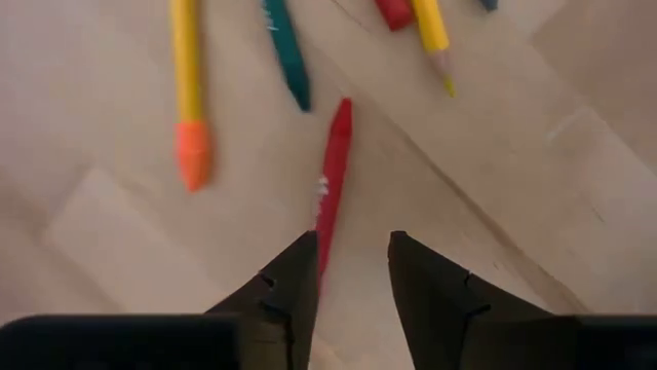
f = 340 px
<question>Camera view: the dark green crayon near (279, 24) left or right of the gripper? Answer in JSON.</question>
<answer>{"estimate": "left"}</answer>
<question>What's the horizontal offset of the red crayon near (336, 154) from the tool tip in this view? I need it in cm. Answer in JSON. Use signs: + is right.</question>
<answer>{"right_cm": -0.7}</answer>
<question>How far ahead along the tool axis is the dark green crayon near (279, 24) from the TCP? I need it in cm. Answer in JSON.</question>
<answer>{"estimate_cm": 1.9}</answer>
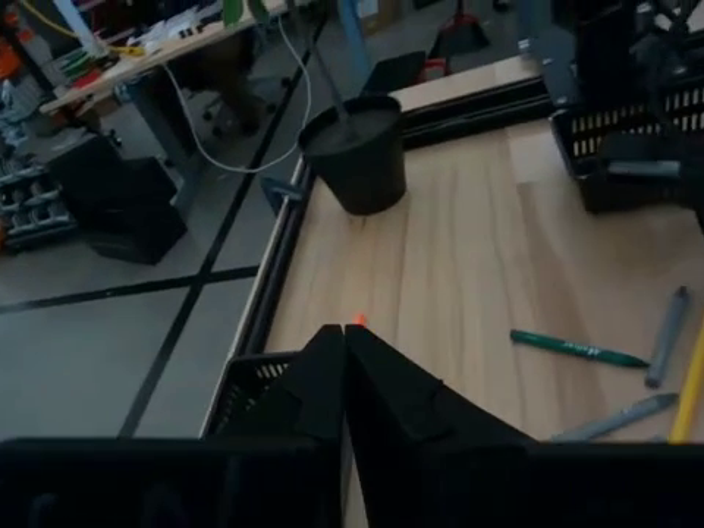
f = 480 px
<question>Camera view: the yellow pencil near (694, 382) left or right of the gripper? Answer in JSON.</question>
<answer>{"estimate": "right"}</answer>
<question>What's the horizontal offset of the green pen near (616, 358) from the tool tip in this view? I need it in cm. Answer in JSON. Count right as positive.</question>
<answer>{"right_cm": 19.8}</answer>
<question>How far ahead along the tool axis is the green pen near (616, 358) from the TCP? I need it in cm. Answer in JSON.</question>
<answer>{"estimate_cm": 18.3}</answer>
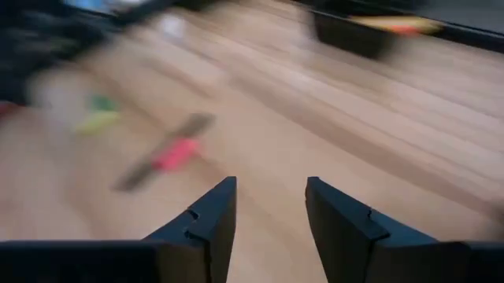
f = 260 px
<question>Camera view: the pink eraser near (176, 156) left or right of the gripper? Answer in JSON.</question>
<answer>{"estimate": "left"}</answer>
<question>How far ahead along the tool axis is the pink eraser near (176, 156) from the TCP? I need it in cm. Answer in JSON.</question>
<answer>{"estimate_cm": 18.4}</answer>
